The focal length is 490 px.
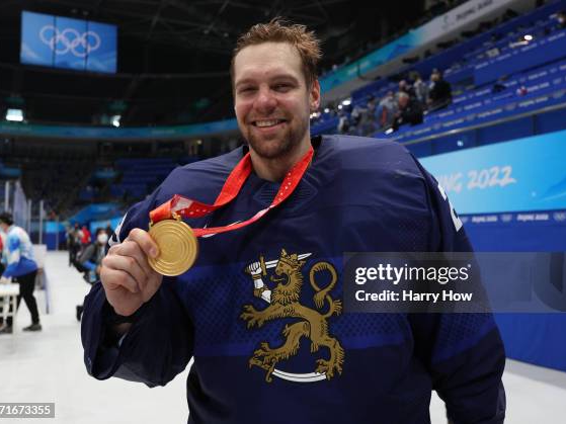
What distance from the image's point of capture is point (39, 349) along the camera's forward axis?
16.6ft

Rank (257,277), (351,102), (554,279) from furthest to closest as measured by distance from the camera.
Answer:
(351,102), (554,279), (257,277)

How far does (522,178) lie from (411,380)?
3.52m

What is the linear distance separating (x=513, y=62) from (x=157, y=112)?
2727 centimetres

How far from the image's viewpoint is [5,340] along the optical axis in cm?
549

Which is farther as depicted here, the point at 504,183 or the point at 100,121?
the point at 100,121

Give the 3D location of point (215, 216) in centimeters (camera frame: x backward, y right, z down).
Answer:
(-117, -16, 1)

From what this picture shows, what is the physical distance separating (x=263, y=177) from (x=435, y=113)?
321 inches

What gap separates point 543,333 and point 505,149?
155 centimetres

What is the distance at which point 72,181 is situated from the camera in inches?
1156

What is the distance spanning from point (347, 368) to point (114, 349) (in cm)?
51

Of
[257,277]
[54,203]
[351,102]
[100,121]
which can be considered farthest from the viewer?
[100,121]

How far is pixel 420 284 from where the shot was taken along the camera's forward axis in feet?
3.79

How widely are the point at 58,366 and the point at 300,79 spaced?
4.18 metres

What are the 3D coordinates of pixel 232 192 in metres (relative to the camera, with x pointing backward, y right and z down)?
(-1.17, -0.12, -0.05)

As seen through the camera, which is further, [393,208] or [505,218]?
[505,218]

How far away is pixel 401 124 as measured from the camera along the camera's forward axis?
8.26 metres

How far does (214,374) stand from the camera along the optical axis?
1.08 meters

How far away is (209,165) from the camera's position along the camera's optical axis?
127 centimetres

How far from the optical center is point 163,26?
24430 millimetres

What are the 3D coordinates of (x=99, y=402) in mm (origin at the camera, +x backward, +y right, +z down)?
(-3457, -1278, 1327)

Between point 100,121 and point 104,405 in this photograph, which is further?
point 100,121

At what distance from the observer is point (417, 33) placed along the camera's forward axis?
15.1 m
